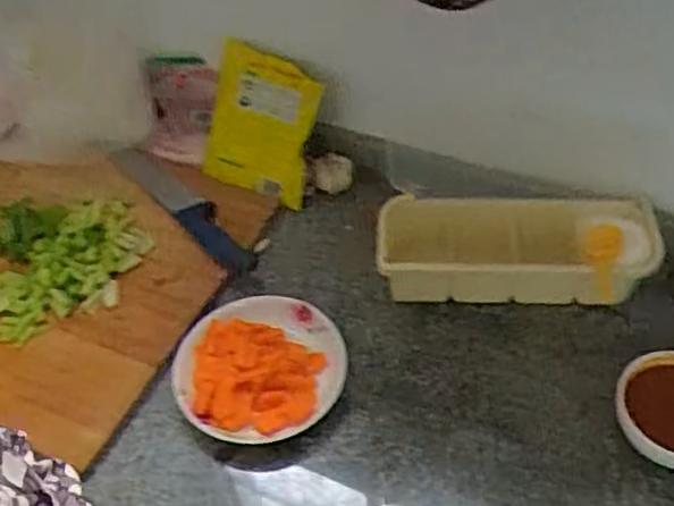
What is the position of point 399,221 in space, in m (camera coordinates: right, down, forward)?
(0.076, -0.038, 0.872)

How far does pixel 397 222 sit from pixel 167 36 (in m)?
0.362

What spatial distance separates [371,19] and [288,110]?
24.9 centimetres

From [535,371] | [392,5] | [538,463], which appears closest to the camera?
[392,5]

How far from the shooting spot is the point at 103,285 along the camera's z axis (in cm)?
79.1

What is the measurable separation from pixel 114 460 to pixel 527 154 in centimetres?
56.0

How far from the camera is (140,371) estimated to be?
0.745 metres

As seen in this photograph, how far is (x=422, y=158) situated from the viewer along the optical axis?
89.2 cm

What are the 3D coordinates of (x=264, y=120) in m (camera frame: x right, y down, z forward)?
(-0.087, -0.160, 0.868)

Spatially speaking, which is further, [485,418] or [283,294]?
[283,294]

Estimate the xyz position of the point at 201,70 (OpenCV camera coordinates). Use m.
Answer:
(-0.170, -0.228, 0.899)

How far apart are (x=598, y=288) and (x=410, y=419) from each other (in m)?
0.250

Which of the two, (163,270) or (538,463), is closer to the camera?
(538,463)

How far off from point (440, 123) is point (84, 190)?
1.470 feet

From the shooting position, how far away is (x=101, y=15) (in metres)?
0.899

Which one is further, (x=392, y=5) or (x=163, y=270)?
(x=163, y=270)

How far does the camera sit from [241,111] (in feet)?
2.882

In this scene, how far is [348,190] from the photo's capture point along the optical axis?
2.917 ft

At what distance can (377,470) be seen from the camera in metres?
0.687

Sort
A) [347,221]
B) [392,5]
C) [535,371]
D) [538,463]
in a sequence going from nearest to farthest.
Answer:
[392,5] → [538,463] → [535,371] → [347,221]

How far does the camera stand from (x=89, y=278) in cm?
79.1

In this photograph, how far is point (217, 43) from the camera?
847mm

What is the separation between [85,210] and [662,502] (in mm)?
703
